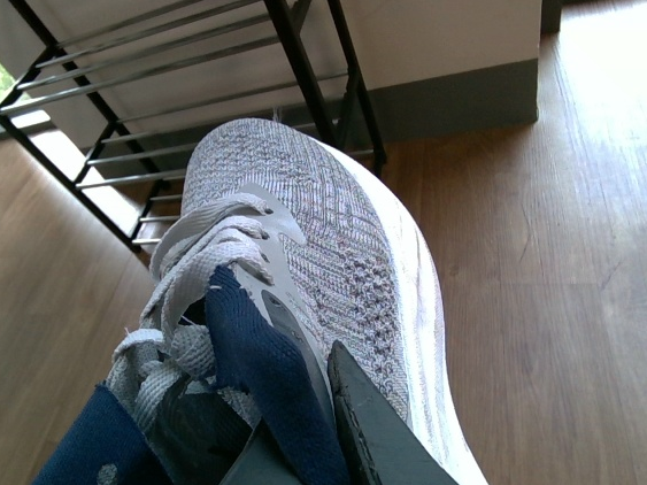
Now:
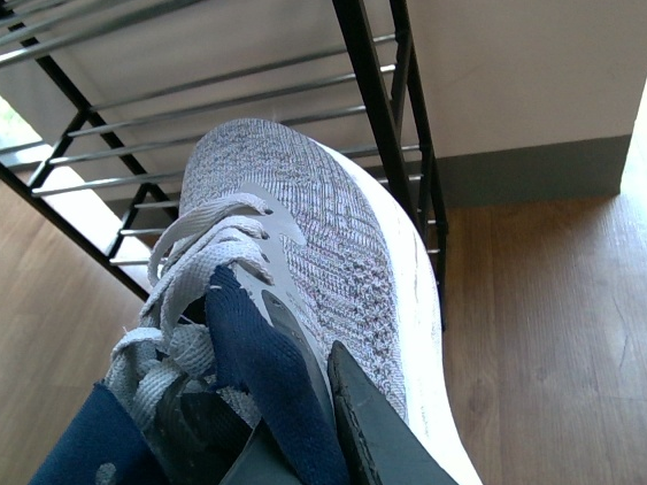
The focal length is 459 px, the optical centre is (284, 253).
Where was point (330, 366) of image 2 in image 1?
on the gripper
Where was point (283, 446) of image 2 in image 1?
on the gripper
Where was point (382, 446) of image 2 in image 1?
on the gripper
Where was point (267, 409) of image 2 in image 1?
on the gripper
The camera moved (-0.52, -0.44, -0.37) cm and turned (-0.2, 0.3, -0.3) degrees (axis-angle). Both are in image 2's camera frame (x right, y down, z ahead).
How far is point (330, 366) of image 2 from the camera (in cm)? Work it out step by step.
Match in image 1: it moves with the camera, so can't triangulate
Estimated depth ≈ 8.4 cm
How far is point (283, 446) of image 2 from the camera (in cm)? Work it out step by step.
Match in image 1: it moves with the camera, so can't triangulate
Estimated depth ≈ 6.5 cm
